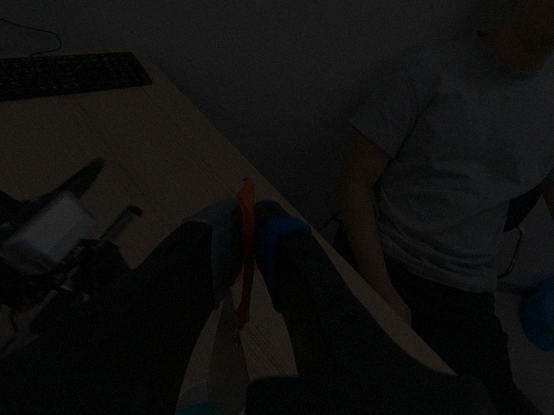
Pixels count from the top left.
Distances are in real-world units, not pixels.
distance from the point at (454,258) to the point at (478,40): 482 millimetres
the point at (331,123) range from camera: 976 millimetres
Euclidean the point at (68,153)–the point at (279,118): 557 millimetres
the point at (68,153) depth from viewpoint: 560 millimetres
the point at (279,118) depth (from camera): 963 millimetres
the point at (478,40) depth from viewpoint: 712 millimetres
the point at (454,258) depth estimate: 786 millimetres
